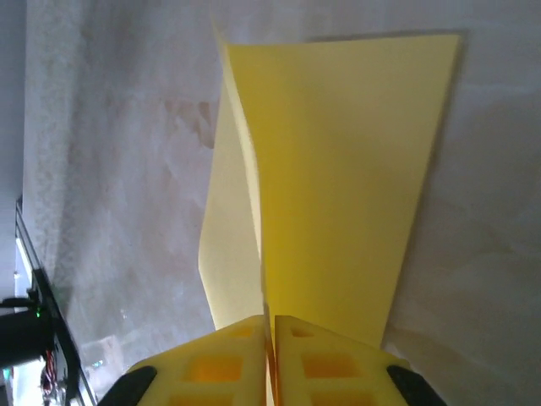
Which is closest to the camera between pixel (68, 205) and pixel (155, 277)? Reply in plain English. From the camera's viewpoint, the closer of pixel (68, 205) and pixel (155, 277) is pixel (155, 277).
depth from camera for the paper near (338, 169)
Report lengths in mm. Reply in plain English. The camera depth at the paper near (338, 169) is 105 millimeters.
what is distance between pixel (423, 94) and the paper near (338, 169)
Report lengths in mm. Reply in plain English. The actual distance between pixel (423, 94) and the paper near (338, 169) is close to 32 millimeters.
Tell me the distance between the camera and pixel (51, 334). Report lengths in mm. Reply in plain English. From where the picture was taken, pixel (51, 334) is about 388 millimeters away.
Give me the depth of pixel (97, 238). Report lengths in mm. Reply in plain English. Seen from the camera, pixel (97, 238) lies at a depth of 281 millimeters.
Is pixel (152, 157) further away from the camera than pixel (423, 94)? yep
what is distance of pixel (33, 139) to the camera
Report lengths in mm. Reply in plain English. The camera sees pixel (33, 139) at a depth of 468 millimeters.
